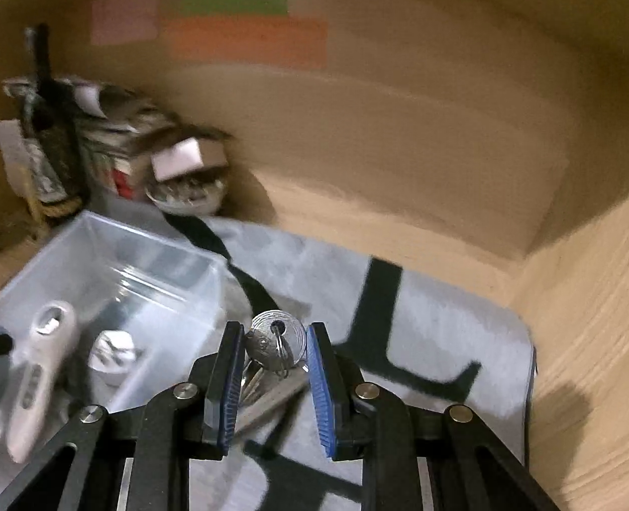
The point at (228, 184) is at a depth of 431 mm.
Looking through the camera, the bin near (160, 271) is about 261 mm away.
distance from the bin near (160, 271) to the point at (327, 396) is roughly 235 mm
From the lens, the point at (189, 361) is about 240 mm away.
The estimated distance from the point at (258, 182) to the point at (228, 184) is 49 mm.
Looking through the camera, the point at (58, 228) is about 294 mm away.
Of the point at (327, 396) and the point at (504, 150), nearest the camera position is the point at (327, 396).
